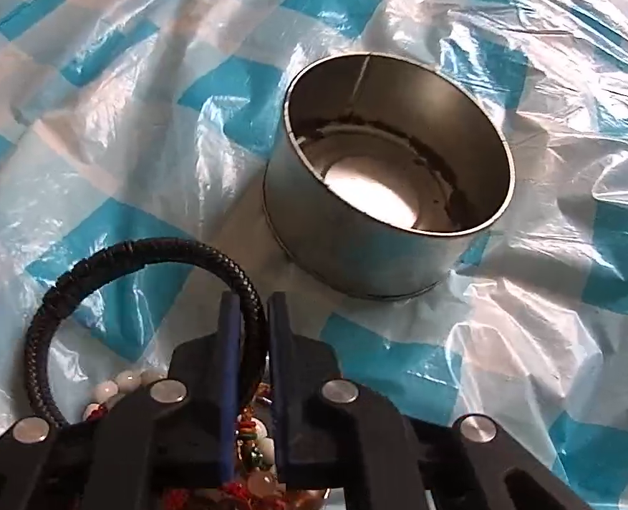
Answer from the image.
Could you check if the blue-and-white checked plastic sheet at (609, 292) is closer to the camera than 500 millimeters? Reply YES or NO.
YES
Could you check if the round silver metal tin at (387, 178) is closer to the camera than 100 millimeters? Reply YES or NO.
NO
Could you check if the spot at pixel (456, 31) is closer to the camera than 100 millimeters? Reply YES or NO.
NO
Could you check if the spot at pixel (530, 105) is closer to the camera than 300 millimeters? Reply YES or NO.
YES
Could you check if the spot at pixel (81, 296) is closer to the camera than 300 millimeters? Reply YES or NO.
YES
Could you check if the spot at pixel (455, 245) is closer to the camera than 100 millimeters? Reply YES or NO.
NO
